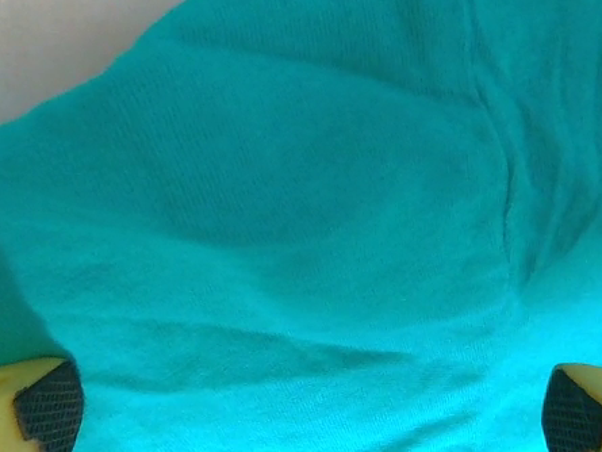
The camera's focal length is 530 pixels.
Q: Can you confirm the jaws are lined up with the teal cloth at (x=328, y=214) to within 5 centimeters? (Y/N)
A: Y
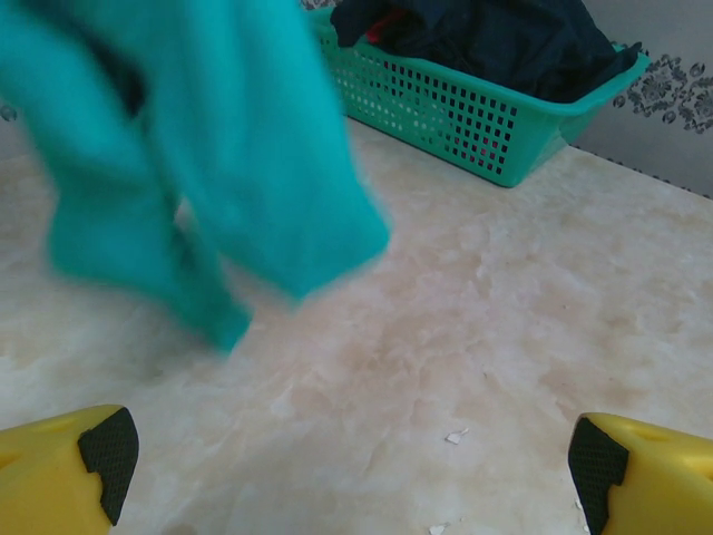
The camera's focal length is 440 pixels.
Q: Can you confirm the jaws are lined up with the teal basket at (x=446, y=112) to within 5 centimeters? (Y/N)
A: N
